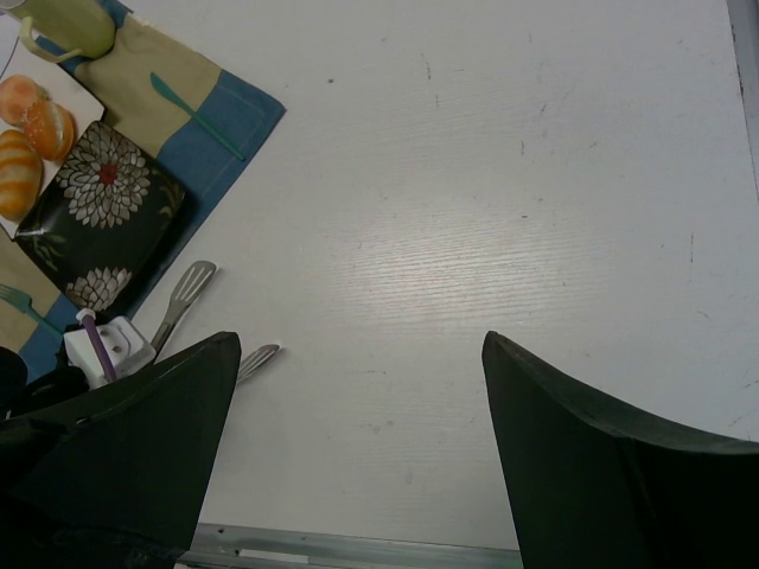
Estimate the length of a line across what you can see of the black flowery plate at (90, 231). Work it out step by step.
Physical size ≈ 19.3 cm
Opposite edges: (54, 284), (144, 154)
Apparent size = √((144 - 54)² + (284 - 154)²) = 158 px
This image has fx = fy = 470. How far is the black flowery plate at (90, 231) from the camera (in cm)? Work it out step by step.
Depth = focal length · physical size / apparent size = 470 · 19.3 / 158 = 57.4 cm
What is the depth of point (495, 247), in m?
0.444
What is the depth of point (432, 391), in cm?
44.0
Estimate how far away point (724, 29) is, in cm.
41.4
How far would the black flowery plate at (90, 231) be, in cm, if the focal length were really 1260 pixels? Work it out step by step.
Depth = focal length · physical size / apparent size = 1260 · 19.3 / 158 = 153.9 cm
